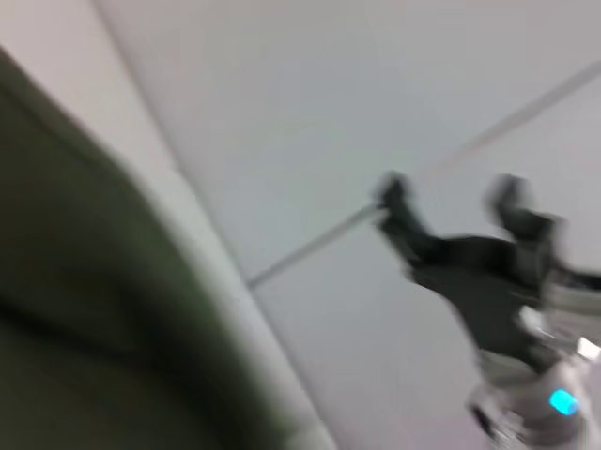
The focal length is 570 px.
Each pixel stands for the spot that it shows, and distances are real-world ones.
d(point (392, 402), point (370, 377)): 0.038 m
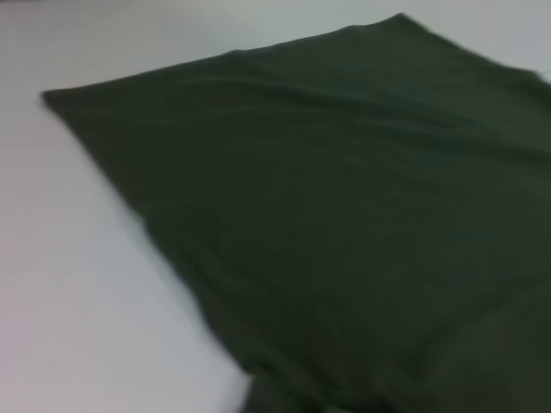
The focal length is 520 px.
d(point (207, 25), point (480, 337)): 0.589 m
